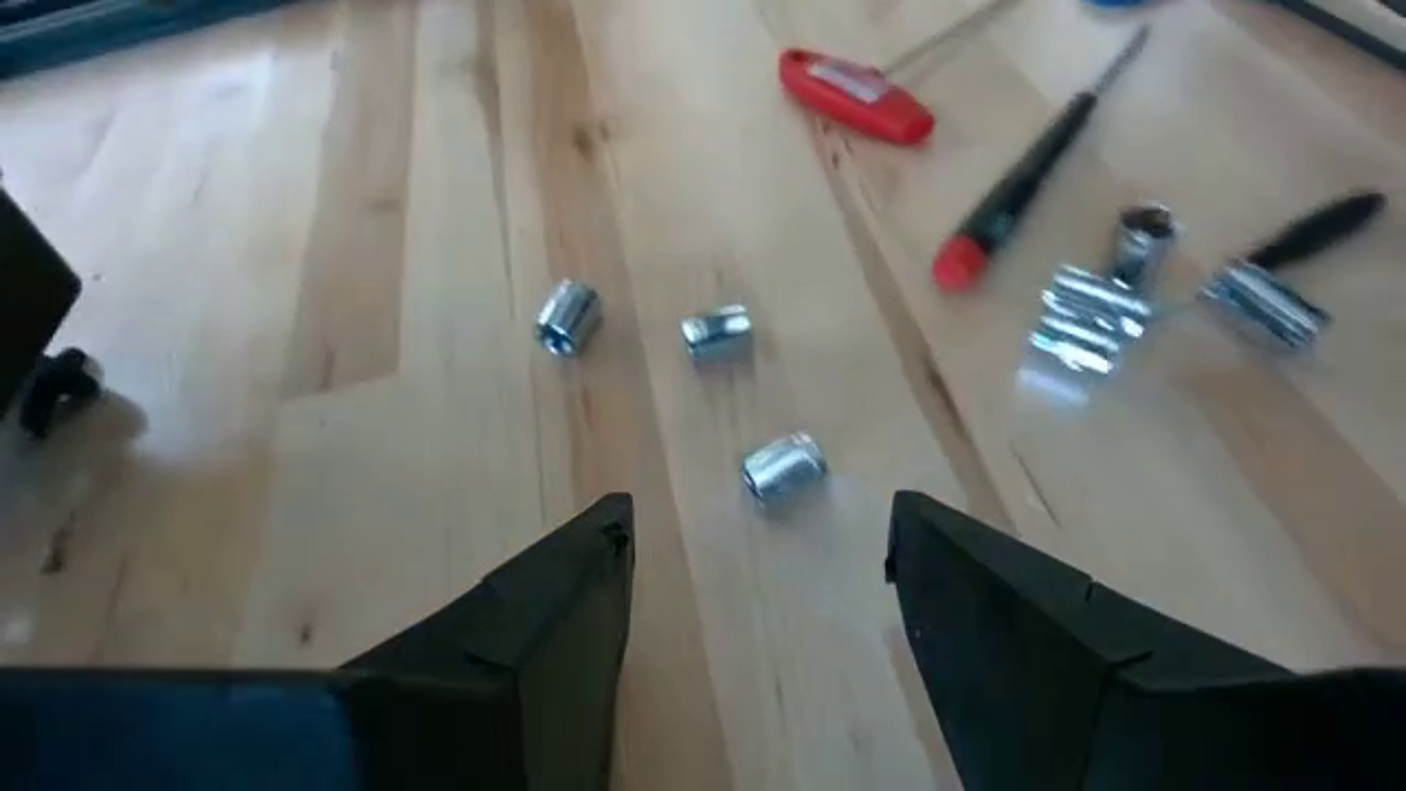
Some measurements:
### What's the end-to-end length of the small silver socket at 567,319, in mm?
25 mm, roughly.

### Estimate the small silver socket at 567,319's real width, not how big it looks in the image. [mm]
That'd be about 18 mm.

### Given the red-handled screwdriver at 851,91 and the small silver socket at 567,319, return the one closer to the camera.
The small silver socket is the nearer one.

